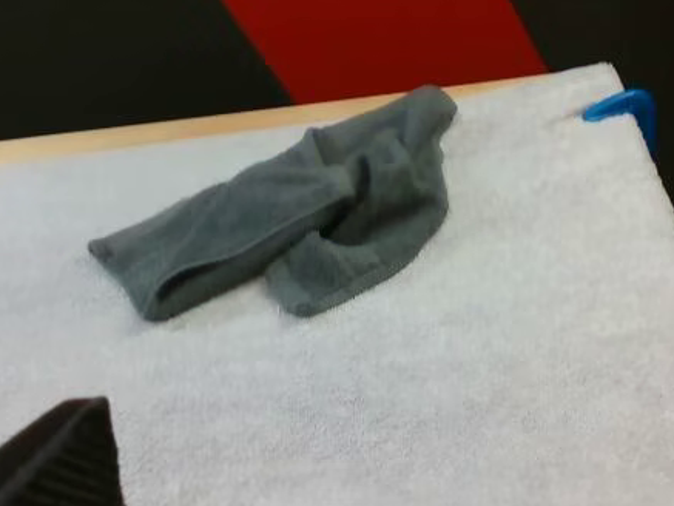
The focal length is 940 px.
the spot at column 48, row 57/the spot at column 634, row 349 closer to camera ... The spot at column 634, row 349
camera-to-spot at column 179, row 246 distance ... 642 millimetres
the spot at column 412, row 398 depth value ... 526 millimetres
